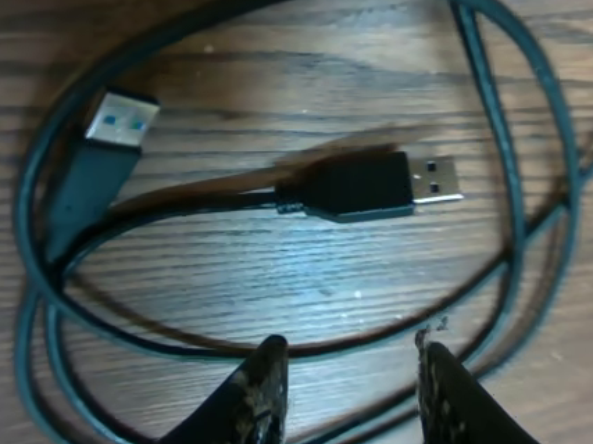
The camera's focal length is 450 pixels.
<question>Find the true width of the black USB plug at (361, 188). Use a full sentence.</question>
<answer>Side to side, the width of the black USB plug at (361, 188) is about 0.7in.</answer>
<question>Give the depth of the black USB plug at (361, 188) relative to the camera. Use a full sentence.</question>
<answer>The distance between the lens and the black USB plug at (361, 188) is 4.7in.</answer>
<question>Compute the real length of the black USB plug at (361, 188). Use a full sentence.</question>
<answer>The longest side of the black USB plug at (361, 188) is approximately 2.0in.</answer>
